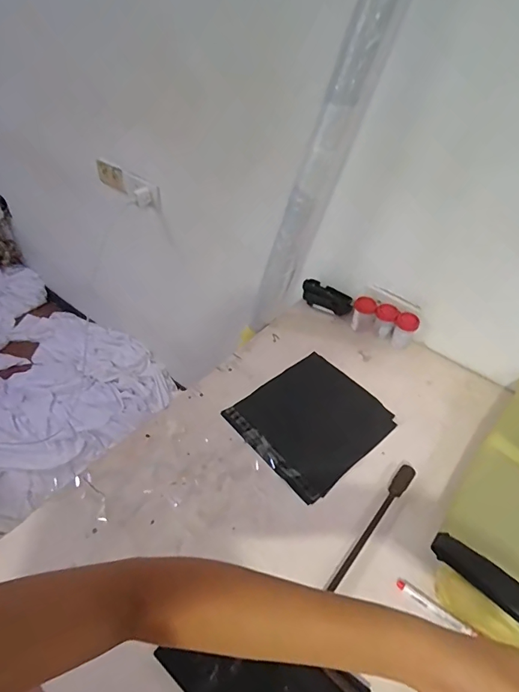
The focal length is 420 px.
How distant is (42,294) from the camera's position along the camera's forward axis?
2154 mm

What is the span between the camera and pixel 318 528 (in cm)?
59.9

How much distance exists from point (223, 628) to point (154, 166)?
3.254 feet

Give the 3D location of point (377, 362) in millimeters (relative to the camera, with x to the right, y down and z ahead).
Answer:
(234, 33, 841)

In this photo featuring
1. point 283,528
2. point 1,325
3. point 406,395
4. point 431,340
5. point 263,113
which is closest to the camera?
point 283,528

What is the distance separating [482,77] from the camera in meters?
0.61

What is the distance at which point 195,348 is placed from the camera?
82.00 inches

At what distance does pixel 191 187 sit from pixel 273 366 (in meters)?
0.65

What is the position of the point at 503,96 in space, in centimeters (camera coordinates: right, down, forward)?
(34.8, -35.7, 60.7)

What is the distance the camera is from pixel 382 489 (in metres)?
0.64

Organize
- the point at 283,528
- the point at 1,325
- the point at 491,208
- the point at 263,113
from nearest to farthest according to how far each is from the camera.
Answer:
the point at 283,528 < the point at 491,208 < the point at 263,113 < the point at 1,325

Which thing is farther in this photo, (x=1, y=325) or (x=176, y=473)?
(x=1, y=325)

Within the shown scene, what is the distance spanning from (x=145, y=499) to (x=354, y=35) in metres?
0.69

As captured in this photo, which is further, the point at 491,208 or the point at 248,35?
the point at 248,35

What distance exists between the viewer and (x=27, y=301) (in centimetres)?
208.8

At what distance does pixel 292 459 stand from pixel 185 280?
4.040 ft

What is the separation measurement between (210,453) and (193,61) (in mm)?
679

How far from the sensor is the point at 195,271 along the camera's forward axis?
1.71m

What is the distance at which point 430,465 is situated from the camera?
0.69m

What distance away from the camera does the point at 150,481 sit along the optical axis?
63.1 centimetres

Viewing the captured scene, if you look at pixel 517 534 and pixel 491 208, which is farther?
pixel 491 208

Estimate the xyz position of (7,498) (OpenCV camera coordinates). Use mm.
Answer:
(-827, 502, 1393)

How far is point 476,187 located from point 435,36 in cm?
22.5
